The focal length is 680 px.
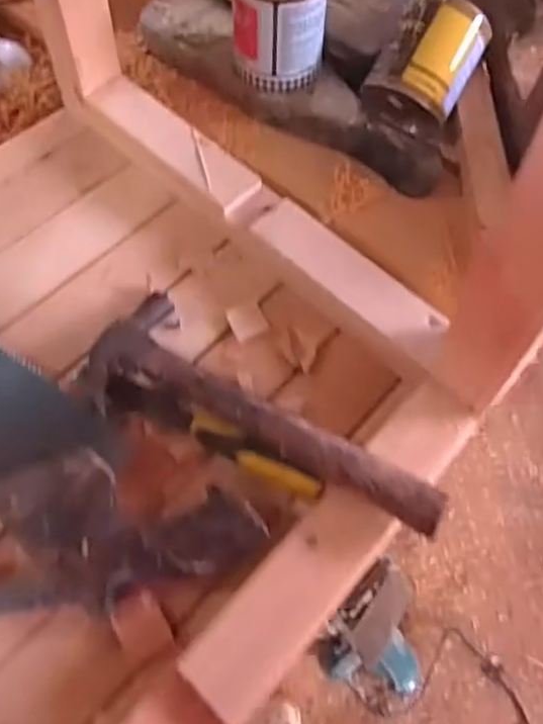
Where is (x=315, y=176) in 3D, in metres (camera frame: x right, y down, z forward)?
(0.051, -0.214, 0.748)

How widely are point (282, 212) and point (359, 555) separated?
0.338 meters

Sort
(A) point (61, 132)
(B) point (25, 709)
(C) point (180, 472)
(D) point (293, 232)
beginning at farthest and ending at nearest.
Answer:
(A) point (61, 132) > (D) point (293, 232) > (C) point (180, 472) > (B) point (25, 709)

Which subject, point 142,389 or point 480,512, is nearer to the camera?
point 142,389

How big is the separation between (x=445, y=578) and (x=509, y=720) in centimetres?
26.3

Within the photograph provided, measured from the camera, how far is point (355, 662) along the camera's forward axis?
126.3 cm

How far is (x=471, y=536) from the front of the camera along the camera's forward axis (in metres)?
1.506

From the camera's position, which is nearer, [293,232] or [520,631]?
[293,232]

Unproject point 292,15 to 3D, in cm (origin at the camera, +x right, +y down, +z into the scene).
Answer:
(2.2, -36.3, 66.2)

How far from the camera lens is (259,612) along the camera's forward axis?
20.45 inches

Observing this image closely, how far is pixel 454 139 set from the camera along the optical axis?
76.2 centimetres

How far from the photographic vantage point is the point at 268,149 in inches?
30.44

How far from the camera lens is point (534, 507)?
1538 mm

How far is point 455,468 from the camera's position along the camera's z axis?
1544 millimetres

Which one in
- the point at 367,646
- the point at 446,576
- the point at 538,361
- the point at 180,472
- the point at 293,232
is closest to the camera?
the point at 180,472

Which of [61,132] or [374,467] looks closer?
[374,467]

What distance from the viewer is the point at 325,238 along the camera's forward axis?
671 millimetres

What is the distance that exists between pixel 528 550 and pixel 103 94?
1280 millimetres

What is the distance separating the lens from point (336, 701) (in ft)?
4.504

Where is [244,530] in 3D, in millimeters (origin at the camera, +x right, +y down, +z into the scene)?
(-19, 124, 541)

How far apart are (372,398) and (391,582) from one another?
87.1 cm

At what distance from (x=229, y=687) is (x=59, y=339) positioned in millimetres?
341

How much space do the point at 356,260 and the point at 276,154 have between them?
200 millimetres
